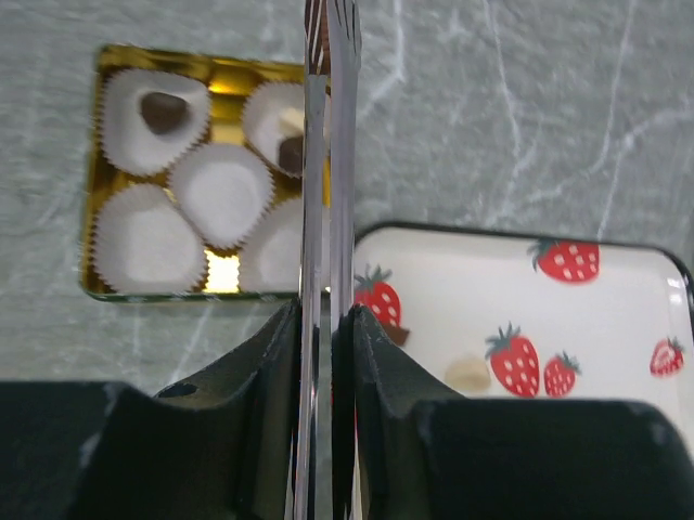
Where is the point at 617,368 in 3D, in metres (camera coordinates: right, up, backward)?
(0.252, -0.098, -0.389)

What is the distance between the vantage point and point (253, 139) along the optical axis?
32.6cm

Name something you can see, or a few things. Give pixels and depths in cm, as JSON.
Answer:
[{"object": "square gold tin", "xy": [222, 81], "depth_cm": 32.0}]

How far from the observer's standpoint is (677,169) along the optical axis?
0.461m

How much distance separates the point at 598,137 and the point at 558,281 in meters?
0.171

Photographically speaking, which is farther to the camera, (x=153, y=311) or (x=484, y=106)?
(x=484, y=106)

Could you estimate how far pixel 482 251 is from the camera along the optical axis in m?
0.372

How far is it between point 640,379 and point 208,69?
1.513ft

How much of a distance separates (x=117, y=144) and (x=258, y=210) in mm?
108

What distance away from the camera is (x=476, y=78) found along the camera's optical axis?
0.414 m

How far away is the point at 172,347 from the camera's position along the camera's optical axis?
0.302 meters

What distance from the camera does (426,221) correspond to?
371mm

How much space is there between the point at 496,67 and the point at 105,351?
16.90 inches

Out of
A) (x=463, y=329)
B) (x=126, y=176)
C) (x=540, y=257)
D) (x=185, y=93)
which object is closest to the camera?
(x=126, y=176)

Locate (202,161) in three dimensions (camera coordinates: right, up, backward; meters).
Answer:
(-0.105, 0.074, -0.309)

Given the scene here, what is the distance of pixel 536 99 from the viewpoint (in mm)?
429

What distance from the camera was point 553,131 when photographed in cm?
42.6

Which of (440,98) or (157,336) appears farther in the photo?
(440,98)
